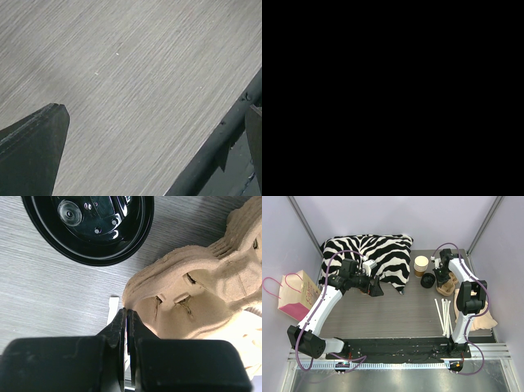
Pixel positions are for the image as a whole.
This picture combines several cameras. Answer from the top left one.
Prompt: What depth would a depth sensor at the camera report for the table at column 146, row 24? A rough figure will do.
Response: approximately 386 mm

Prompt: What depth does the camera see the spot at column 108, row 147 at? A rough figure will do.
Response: approximately 385 mm

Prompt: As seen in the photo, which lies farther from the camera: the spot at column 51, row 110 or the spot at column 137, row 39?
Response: the spot at column 137, row 39

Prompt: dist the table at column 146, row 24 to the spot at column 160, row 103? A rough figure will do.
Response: approximately 103 mm

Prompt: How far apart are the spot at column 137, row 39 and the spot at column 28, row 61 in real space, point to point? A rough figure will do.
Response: approximately 129 mm

